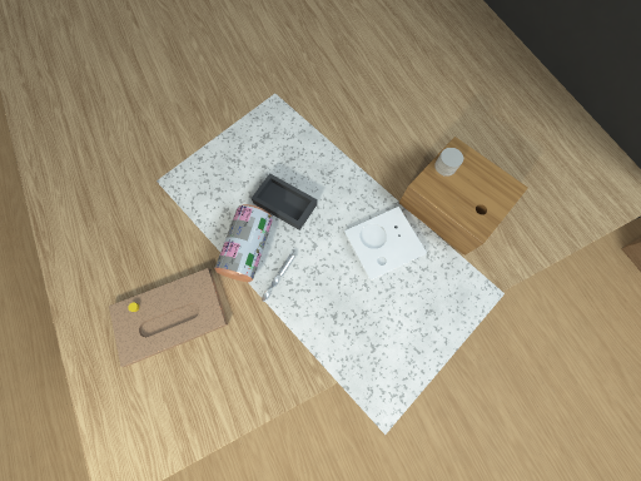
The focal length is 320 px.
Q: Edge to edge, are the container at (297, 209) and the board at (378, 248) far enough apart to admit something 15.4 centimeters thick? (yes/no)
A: No
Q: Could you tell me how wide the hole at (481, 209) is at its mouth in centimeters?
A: Around 1.9 centimeters
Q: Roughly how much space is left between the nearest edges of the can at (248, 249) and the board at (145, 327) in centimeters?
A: Around 1.8 centimeters
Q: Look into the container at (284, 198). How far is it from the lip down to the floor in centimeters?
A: Around 1.6 centimeters
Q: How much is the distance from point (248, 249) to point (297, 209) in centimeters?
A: Around 13.2 centimeters
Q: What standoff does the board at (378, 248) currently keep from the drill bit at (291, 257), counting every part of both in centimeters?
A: Around 10.1 centimeters
